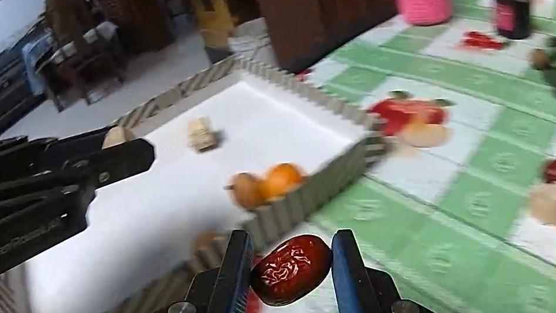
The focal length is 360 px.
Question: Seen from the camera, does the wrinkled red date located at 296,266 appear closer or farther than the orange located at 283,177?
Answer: closer

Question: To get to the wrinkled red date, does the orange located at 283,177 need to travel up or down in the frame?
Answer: down

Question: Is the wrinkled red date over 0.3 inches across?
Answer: yes

